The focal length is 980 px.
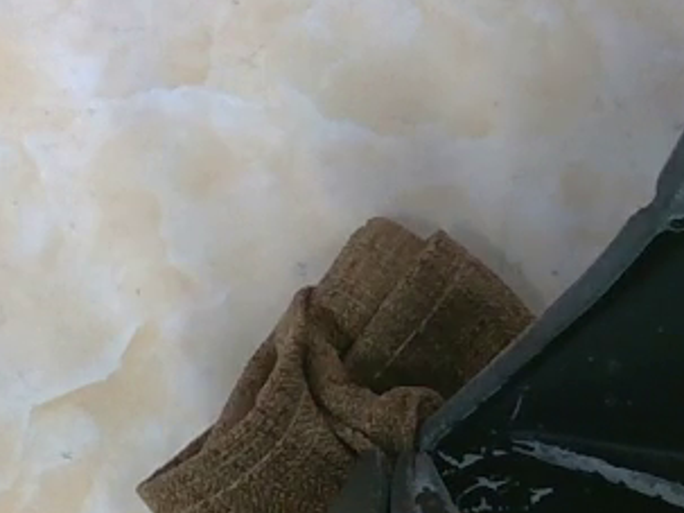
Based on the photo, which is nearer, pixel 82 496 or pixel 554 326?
pixel 554 326

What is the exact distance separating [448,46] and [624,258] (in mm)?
91

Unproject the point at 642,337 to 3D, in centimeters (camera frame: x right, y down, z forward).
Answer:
(3.9, 1.1, 12.6)

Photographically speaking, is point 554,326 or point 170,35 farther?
point 170,35

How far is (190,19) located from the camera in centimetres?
20.4

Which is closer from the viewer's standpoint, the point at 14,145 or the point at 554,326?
the point at 554,326

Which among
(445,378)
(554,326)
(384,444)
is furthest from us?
(445,378)

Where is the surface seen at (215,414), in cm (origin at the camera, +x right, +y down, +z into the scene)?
(-2.4, 3.1, 18.8)

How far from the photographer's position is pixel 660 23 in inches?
8.06

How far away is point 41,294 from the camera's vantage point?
19.2 centimetres

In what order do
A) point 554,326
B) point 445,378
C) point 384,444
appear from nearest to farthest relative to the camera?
1. point 554,326
2. point 384,444
3. point 445,378

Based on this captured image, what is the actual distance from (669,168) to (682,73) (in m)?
0.095

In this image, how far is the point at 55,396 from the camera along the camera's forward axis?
0.188 m

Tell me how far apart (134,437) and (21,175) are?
0.056 meters

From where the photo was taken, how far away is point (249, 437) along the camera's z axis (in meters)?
0.158

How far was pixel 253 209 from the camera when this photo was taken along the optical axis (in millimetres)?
196

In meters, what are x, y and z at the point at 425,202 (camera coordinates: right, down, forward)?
(0.017, -0.010, 0.197)

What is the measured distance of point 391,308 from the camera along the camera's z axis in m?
0.173

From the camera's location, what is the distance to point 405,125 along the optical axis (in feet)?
0.656

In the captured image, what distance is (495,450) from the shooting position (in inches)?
5.58

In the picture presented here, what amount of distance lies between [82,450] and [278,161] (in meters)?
0.068
